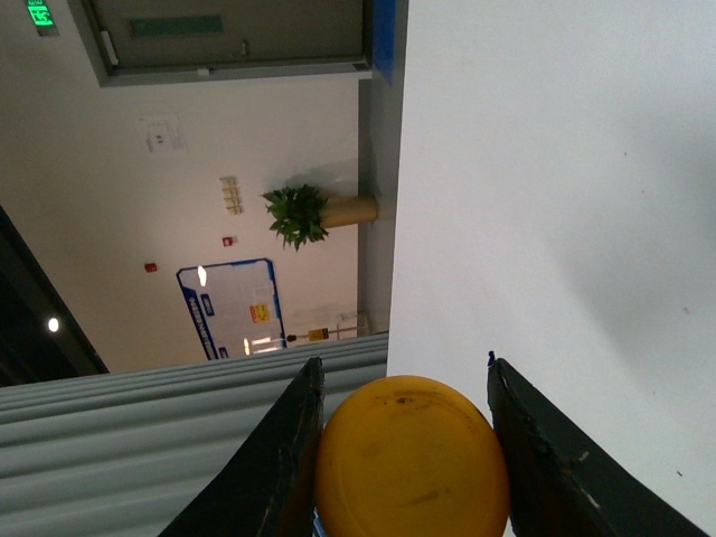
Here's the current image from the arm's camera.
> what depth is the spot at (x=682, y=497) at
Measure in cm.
16.4 centimetres
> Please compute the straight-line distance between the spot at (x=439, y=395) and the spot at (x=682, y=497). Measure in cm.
14.4 centimetres
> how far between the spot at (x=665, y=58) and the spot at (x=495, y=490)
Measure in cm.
14.9 centimetres
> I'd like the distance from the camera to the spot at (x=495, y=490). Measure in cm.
7.7 centimetres
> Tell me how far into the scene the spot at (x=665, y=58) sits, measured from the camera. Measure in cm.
14.5 centimetres
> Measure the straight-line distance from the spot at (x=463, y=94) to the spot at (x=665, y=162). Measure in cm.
16.8 centimetres
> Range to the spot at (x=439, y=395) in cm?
8.7 centimetres
